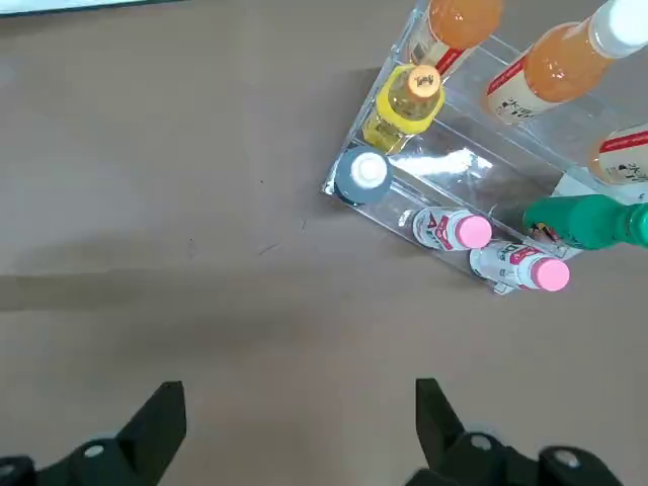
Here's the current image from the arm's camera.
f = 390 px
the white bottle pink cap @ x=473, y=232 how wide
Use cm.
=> I'd say 4.1 centimeters.
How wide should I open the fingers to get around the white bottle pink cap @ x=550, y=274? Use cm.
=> 4.3 centimeters wide.
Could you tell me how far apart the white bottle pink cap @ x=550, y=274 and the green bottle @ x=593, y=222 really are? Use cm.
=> Estimated: 7.6 centimeters.
